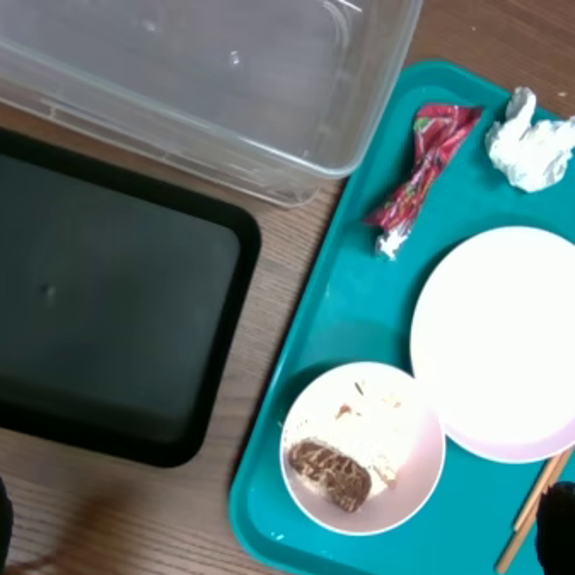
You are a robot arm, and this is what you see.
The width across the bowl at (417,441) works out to 0.118 meters.
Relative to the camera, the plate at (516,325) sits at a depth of 0.454 meters.
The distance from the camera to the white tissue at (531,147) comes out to 0.429 meters.
